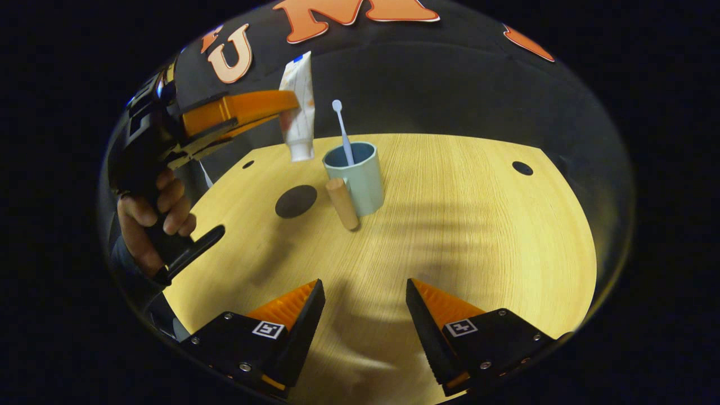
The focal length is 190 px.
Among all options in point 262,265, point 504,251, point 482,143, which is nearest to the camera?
point 504,251

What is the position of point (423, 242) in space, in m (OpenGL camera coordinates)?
(0.088, -0.056, -0.237)

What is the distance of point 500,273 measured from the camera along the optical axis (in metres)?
0.172

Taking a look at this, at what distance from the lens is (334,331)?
6.87 inches

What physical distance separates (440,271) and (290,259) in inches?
8.81

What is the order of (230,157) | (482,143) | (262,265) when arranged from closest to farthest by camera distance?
1. (262,265)
2. (482,143)
3. (230,157)

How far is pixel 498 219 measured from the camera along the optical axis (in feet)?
0.742

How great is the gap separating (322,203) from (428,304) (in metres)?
0.276

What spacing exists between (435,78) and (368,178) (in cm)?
33.6

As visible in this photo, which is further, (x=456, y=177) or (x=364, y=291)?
(x=456, y=177)

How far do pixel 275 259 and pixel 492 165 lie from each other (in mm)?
476

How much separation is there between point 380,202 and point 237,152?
27.19 inches

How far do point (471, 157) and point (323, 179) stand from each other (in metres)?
0.340

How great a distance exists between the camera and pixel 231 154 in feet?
1.957

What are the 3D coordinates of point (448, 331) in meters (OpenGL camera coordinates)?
(0.044, -0.072, -0.062)

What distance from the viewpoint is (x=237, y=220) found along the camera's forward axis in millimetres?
362

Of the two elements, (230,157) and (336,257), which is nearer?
(336,257)

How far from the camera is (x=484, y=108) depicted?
300 mm

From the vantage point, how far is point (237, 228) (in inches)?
13.49

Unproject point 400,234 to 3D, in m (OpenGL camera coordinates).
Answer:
(0.057, -0.045, -0.255)

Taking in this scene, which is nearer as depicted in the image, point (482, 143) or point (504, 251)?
point (504, 251)

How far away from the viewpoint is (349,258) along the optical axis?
0.804 feet

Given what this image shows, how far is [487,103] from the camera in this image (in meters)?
0.285
